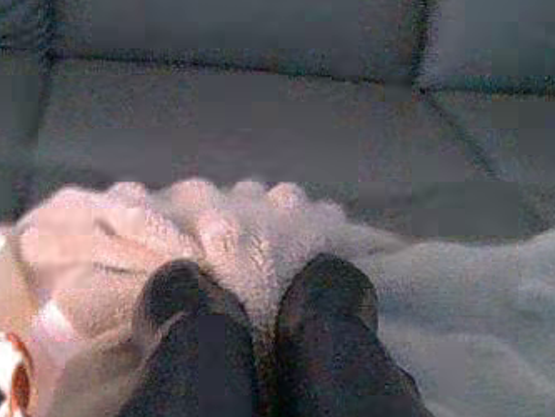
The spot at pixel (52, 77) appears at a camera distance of 937 millimetres.
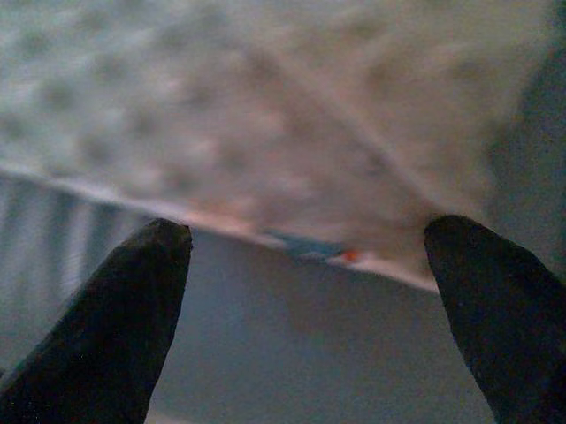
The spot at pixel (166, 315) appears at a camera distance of 83 millimetres.
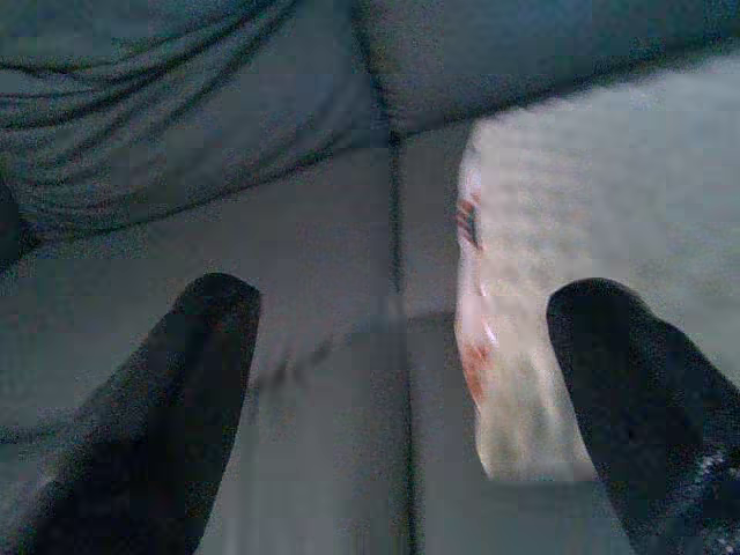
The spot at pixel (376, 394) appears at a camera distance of 291 millimetres.
